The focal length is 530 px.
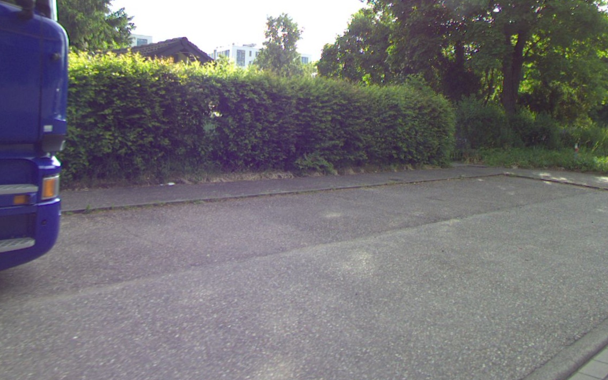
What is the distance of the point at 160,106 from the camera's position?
944cm

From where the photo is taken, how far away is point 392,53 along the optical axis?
21882mm

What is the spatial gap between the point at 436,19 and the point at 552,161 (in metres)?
6.22

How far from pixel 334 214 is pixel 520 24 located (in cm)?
1504

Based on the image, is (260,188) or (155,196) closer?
(155,196)

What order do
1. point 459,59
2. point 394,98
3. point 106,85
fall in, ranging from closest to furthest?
point 106,85, point 394,98, point 459,59

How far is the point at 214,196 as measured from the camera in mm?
8484

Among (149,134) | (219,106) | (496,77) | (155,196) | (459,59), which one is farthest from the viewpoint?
(496,77)

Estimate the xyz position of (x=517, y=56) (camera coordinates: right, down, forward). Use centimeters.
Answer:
(840, -516, 2221)

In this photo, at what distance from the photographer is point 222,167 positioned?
36.0ft

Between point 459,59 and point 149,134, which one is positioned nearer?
point 149,134

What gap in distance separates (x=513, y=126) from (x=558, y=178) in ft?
24.5

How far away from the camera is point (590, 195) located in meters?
13.1

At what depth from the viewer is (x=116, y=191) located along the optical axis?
27.0 ft

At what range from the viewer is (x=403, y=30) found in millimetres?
21591

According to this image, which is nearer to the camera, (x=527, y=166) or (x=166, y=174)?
(x=166, y=174)

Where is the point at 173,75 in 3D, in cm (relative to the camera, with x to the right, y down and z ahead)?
(-245, -205, 962)

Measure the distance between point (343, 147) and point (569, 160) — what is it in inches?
377

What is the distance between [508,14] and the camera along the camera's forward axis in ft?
61.2

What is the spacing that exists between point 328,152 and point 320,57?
16702 millimetres

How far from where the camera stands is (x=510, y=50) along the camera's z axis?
1943cm

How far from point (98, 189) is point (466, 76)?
19.1 m

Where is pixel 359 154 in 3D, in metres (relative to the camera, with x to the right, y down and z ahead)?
(1.36, -0.89, 13.82)
